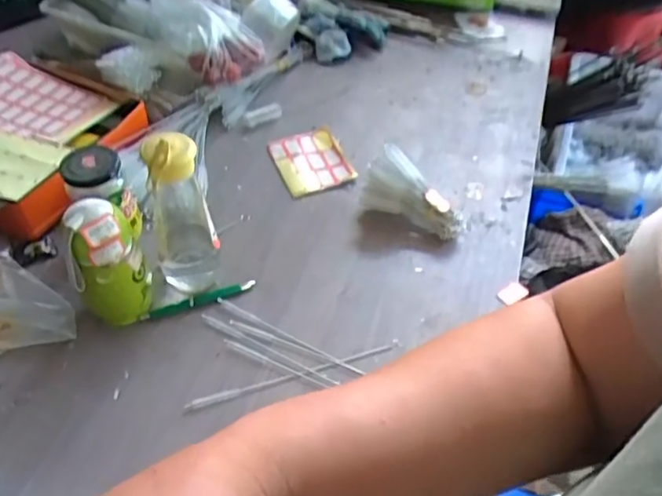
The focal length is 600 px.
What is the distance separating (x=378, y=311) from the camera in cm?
68.1

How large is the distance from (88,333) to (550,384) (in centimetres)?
52.7

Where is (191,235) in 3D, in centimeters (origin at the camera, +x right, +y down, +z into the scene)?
(-15.9, -1.5, 68.1)

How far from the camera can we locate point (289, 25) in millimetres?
1048

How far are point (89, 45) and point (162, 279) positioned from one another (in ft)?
1.78

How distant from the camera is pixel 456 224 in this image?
762 mm

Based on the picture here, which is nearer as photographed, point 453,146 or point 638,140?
point 453,146

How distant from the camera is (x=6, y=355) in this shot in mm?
641

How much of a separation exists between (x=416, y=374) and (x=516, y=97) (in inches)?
33.27

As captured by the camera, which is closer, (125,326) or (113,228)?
(113,228)

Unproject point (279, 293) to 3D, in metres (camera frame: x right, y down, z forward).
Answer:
(-0.060, 0.054, 0.697)

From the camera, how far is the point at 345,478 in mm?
246

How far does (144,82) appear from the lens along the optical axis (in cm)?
87.4

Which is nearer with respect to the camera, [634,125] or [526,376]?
[526,376]

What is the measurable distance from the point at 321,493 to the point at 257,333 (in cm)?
42.9

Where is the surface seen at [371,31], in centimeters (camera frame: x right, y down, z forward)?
(7.0, -38.0, 105.1)

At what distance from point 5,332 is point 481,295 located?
1.785 feet

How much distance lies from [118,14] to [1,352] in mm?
589

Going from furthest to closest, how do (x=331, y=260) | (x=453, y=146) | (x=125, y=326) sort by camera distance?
(x=453, y=146), (x=331, y=260), (x=125, y=326)

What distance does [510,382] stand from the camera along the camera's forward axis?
0.926ft

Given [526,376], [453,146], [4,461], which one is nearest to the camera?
[526,376]

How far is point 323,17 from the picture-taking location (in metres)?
1.03

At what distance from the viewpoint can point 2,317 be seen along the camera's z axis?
655 mm
